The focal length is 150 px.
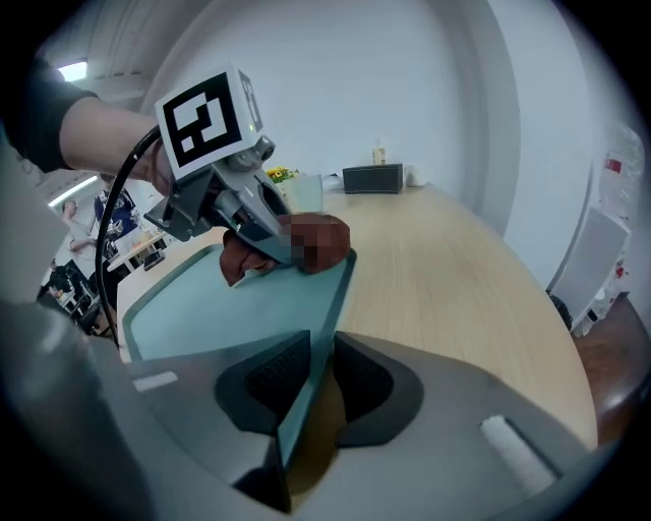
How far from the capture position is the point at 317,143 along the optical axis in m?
0.750

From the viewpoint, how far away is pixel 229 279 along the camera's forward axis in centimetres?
16.4

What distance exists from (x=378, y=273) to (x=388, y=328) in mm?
70

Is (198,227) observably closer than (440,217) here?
Yes

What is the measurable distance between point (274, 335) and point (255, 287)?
7.6cm

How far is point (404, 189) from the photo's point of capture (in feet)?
1.760

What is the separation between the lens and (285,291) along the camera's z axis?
165 mm

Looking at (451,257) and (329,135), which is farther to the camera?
(329,135)

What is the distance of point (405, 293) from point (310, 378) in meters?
0.112

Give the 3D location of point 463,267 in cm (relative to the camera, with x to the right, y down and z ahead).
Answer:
(16.3, 1.1, 14.5)

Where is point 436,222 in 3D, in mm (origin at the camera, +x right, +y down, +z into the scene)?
(215, -69, 254)

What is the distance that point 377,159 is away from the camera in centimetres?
62.2

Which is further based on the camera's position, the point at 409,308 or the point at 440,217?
the point at 440,217

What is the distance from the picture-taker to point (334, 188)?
70.0 cm

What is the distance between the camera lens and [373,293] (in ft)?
0.472

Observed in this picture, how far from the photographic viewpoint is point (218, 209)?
11.9cm

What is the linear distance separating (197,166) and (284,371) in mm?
149
